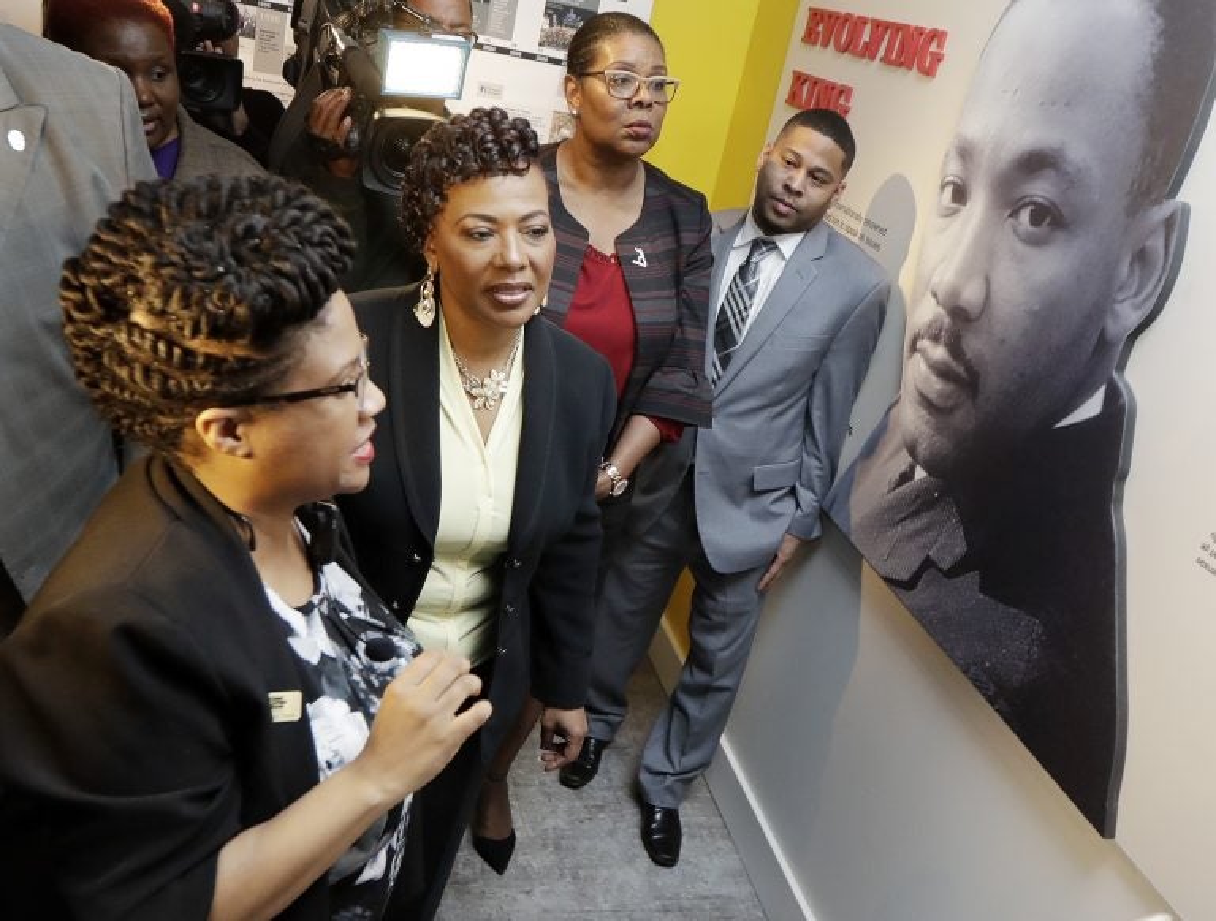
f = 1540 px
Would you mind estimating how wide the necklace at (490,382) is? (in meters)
0.126 m
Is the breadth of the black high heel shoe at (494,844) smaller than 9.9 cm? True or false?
True
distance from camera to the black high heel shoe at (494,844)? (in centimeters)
282.7 cm
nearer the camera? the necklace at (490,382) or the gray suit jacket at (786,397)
The necklace
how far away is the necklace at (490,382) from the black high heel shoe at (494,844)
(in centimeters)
103.8 cm
